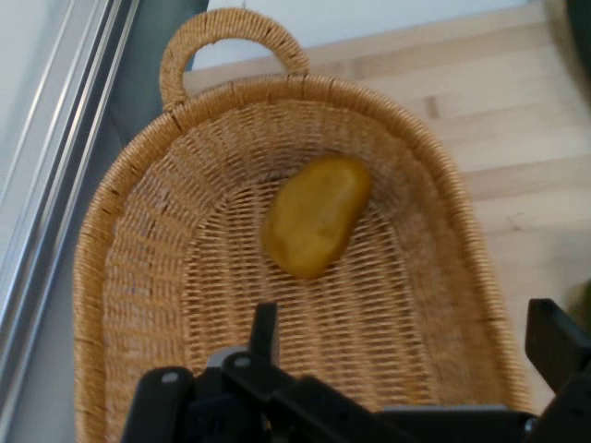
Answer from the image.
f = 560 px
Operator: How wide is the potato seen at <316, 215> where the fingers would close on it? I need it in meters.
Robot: The potato seen at <316, 215>: about 0.058 m.
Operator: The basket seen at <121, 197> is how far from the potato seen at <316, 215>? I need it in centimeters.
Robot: Close to 14.5 cm.
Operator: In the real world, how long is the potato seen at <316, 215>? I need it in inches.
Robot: Around 3.6 in, longest side.
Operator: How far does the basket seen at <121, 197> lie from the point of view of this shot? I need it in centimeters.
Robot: The basket seen at <121, 197> sits about 40.6 cm away.
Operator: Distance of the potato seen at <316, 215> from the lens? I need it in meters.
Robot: I'd estimate 0.370 m.
